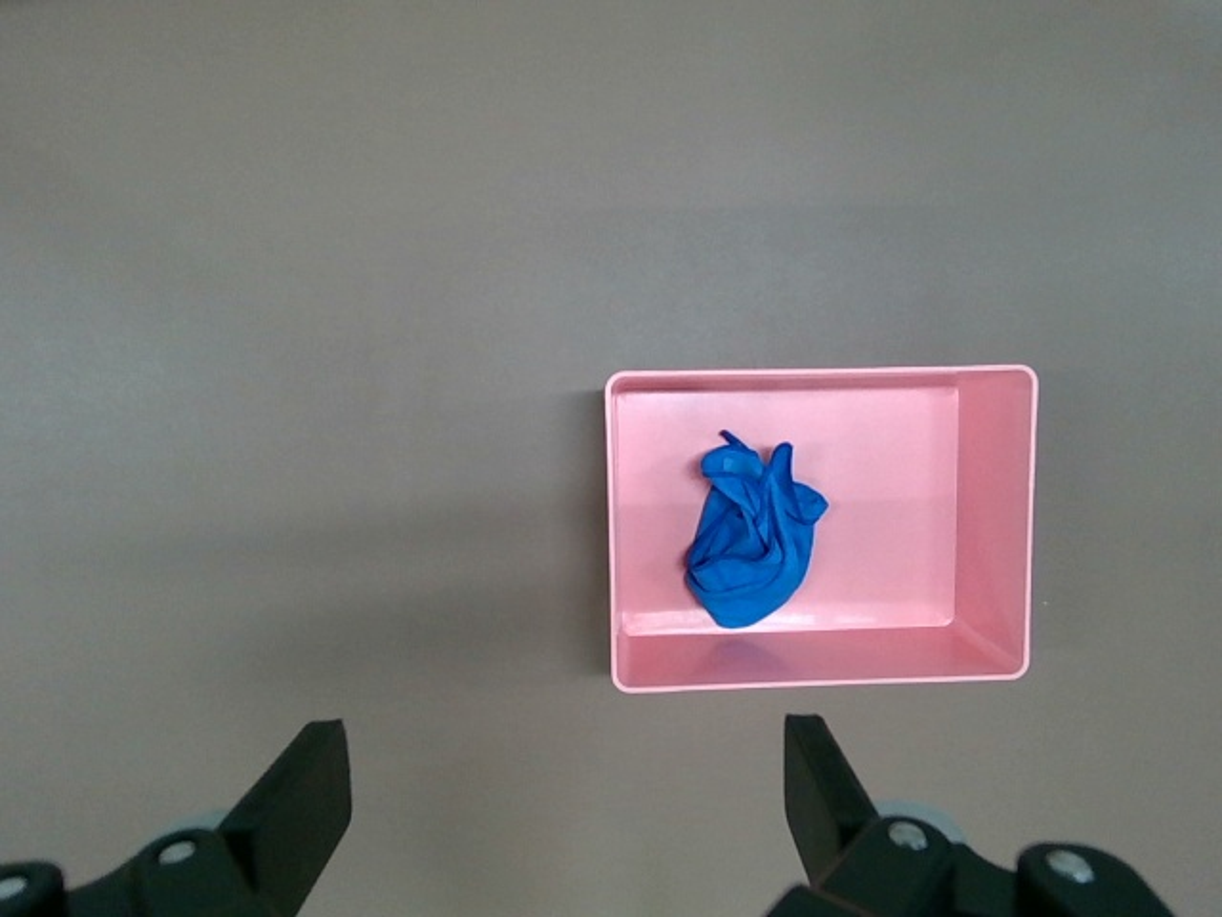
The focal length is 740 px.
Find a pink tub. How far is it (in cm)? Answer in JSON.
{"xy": [913, 593], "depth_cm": 65.8}
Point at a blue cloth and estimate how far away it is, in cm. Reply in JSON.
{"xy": [749, 558], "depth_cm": 61.0}
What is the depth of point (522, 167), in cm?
61.5
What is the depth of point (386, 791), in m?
0.662
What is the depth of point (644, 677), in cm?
58.3
